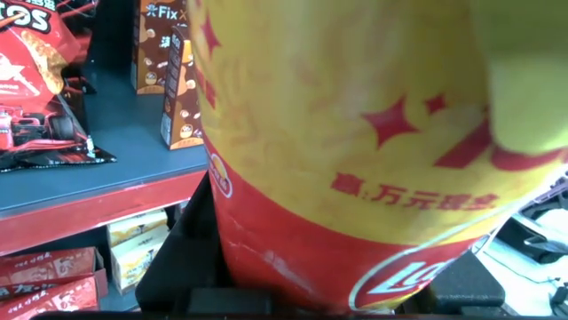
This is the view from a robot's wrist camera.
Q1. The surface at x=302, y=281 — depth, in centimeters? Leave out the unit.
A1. 6.5

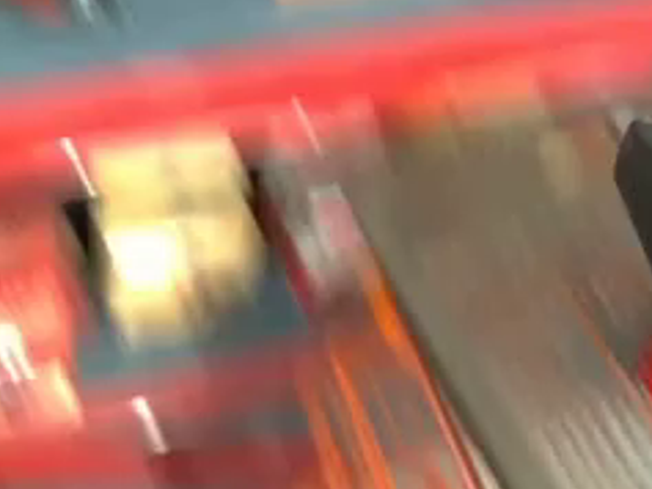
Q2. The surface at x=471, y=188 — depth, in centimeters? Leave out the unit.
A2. 53.9

